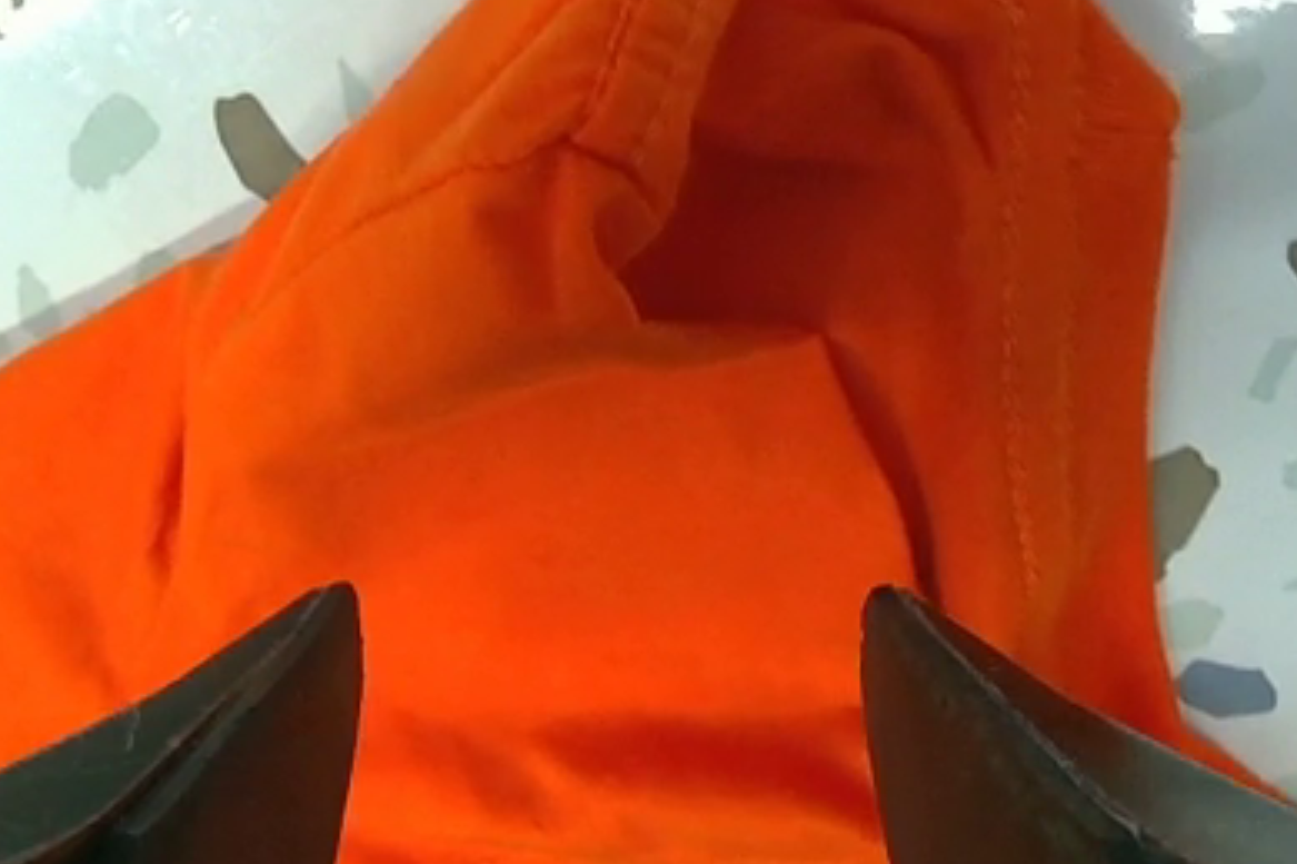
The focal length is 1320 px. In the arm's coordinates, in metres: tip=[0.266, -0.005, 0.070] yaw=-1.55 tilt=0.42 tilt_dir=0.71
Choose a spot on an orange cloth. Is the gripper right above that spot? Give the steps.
Orange cloth: at (715, 305)
Going straight down, the gripper lands at: (712, 395)
Offset right in the image ≈ 0.000 m
Offset up in the image ≈ 0.014 m
Image right, in the arm's axes = (cos(yaw), sin(yaw)) = (cos(-1.55), sin(-1.55)) = (0.021, -1.000)
Image up, in the arm's axes = (-sin(yaw), cos(yaw)) = (1.000, 0.021)
Move = offset right × image right + offset up × image up = 0.000 × (0.021, -1.000) + 0.014 × (1.000, 0.021) = (0.014, 0.000) m
Target = tip + move = (0.266, -0.005) + (0.014, 0.000) = (0.280, -0.005) m
Length of the move = √(0.014² + 0.000²) = 0.014 m
Lined up (within 0.02 m)? 0.014 < 0.02, so yes
